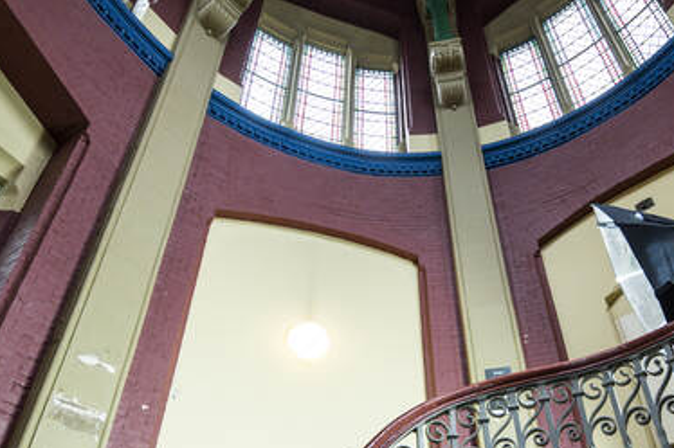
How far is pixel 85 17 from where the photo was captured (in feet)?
20.9

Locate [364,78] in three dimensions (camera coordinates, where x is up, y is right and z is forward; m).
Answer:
(2.19, 0.51, 9.98)

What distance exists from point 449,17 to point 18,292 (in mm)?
7380

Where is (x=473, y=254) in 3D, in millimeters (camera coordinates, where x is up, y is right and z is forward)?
(-371, 1588, 7023)

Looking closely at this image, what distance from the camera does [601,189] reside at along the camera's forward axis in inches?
271

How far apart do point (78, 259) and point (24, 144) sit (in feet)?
3.81

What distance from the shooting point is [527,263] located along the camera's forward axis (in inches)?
276

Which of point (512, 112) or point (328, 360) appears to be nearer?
point (328, 360)

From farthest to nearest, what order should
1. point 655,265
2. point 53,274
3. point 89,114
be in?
point 89,114 > point 53,274 > point 655,265

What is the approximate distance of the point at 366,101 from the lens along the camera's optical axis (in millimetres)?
9622

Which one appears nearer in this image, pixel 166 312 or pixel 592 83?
pixel 166 312

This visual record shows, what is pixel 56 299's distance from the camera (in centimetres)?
493

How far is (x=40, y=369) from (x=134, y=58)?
3576mm

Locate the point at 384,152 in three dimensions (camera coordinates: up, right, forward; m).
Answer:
(0.91, 0.69, 8.42)

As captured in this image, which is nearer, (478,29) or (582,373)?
(582,373)

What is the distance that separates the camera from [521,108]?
889 centimetres

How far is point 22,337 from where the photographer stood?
4561mm

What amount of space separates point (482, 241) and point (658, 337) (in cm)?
443

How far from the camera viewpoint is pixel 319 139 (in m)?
8.12

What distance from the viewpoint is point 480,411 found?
2.96m

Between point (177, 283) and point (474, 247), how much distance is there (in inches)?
129

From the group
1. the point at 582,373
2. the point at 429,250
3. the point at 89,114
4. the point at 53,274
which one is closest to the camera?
the point at 582,373

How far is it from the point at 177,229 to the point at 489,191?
12.3 ft
